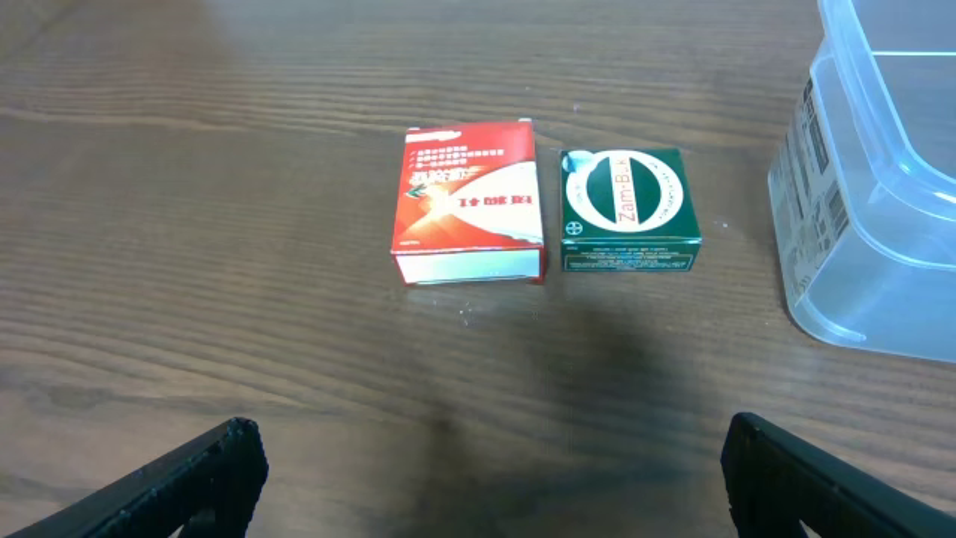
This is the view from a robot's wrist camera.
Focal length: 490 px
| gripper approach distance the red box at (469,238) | 13.9 centimeters. |
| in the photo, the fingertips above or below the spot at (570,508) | Above. |
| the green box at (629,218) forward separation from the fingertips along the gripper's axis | 14.4 centimeters. |
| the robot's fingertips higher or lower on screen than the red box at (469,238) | Lower. |
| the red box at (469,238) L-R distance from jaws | 0.5 centimeters left. |
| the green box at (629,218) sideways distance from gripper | 7.0 centimeters right. |
